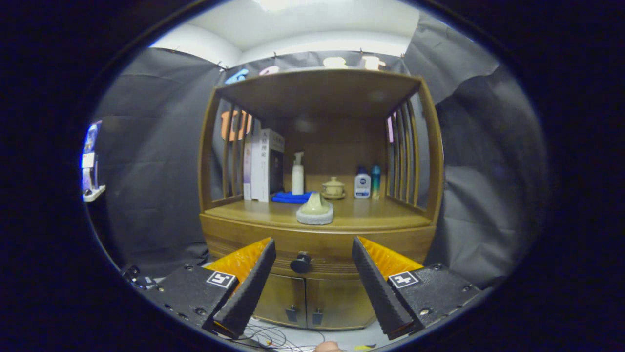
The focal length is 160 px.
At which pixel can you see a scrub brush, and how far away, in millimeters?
[315,209], 296 millimeters

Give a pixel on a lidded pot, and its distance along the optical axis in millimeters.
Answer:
[334, 188], 542 millimeters

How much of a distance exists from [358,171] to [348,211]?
254 mm

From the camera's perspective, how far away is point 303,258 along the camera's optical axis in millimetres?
248

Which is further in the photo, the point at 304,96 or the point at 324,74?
the point at 304,96

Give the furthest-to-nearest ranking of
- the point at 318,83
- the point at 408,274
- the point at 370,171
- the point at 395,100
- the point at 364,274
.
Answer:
the point at 370,171 → the point at 395,100 → the point at 318,83 → the point at 364,274 → the point at 408,274

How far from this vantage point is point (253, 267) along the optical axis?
0.086 metres

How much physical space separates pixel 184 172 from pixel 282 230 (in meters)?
1.065

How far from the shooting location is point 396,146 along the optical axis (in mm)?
473

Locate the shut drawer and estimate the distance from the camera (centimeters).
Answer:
[317, 245], 26.9 centimeters

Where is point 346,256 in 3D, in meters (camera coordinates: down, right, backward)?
(0.171, 0.058, -0.264)

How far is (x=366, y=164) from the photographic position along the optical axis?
60.3 centimetres

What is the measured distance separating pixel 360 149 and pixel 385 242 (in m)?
0.444

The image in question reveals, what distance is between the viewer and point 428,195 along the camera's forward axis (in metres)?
0.282

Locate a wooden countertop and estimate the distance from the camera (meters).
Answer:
(371, 215), 0.344 meters

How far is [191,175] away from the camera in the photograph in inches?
34.97

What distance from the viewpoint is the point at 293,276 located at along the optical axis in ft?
0.919

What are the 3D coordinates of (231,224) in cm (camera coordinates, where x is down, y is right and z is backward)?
(11.3, -18.2, -28.7)

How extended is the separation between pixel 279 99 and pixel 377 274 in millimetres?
533

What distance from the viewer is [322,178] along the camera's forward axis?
62.9cm

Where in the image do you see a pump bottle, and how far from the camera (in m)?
(298, 173), 0.586 m

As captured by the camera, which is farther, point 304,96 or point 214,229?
point 304,96
